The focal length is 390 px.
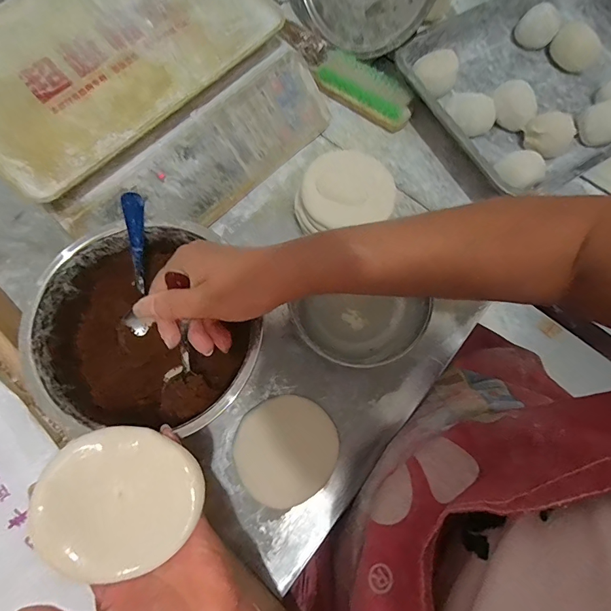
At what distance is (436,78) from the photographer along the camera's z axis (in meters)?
0.500

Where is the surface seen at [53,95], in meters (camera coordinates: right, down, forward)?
(-0.260, -0.217, 0.402)

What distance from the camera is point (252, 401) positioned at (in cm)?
41.7

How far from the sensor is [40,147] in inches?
15.20

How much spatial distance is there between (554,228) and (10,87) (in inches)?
20.36

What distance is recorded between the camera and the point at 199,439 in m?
0.409

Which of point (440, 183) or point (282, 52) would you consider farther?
point (440, 183)

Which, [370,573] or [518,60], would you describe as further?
[518,60]

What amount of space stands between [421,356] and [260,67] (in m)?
0.376

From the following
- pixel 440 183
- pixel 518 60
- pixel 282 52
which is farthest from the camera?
pixel 518 60

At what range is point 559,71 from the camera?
547 mm

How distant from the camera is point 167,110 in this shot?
389mm

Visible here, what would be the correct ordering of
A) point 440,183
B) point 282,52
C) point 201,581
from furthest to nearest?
point 440,183, point 282,52, point 201,581

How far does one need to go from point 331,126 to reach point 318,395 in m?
0.347

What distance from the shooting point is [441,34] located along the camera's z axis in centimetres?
51.2

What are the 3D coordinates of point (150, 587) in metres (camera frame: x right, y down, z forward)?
(-0.102, 0.185, 0.256)

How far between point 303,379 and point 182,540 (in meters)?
0.192

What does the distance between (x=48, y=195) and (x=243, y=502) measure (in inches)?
14.14

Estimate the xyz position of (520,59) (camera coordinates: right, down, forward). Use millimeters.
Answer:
(305, -350, 554)

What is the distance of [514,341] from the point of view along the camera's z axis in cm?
57.6

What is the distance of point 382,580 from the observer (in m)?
0.268

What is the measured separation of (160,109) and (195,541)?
38.8 cm

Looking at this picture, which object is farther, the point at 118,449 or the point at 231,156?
the point at 231,156
